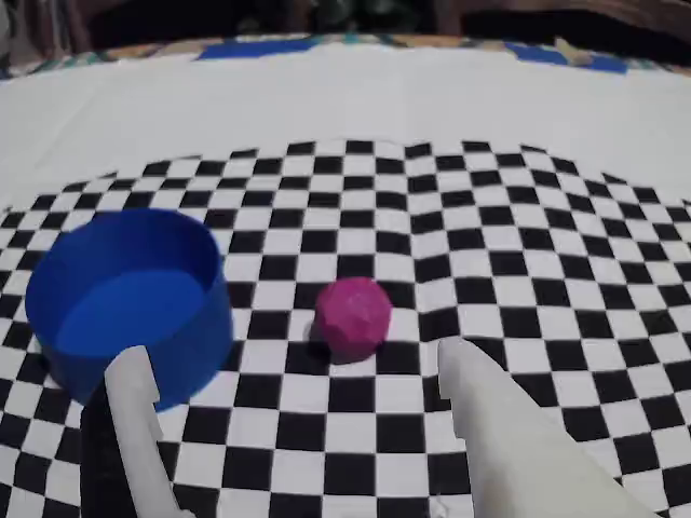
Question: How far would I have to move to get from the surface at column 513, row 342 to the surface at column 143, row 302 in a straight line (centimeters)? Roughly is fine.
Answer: ~19 cm

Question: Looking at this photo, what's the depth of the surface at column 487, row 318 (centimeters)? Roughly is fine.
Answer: Maybe 28 cm.

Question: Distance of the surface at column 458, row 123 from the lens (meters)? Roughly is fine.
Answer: It's 0.43 m away.

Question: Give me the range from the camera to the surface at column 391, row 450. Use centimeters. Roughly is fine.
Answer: The camera is 22 cm from the surface at column 391, row 450.

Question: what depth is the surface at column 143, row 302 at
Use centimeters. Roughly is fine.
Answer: 28 cm.

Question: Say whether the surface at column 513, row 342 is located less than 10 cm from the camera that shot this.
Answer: no

